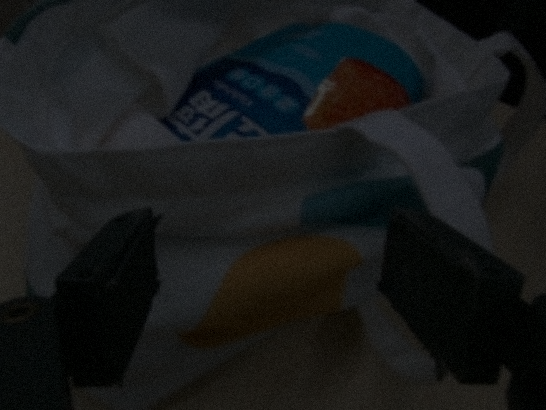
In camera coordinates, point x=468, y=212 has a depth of 11.0 cm.
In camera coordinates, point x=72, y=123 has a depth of 18.4 cm.
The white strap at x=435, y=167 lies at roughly 11.0 cm from the camera.
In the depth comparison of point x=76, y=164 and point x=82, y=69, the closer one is point x=76, y=164.
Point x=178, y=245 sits 15.5 cm from the camera.
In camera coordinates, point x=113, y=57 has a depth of 21.2 cm.
